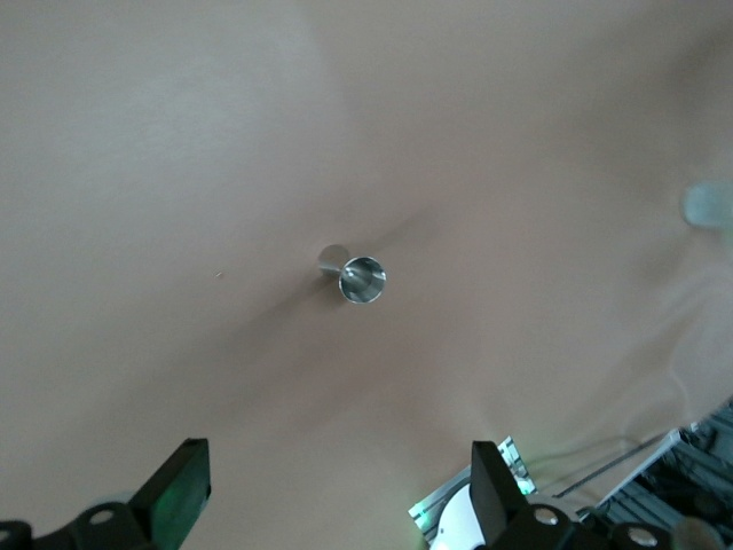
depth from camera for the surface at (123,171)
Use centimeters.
45.1 cm
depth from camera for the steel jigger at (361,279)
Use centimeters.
46.8 cm
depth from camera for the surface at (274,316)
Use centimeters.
53.5 cm
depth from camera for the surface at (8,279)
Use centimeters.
43.9 cm
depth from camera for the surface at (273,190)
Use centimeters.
50.5 cm
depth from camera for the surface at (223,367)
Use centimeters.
52.8 cm
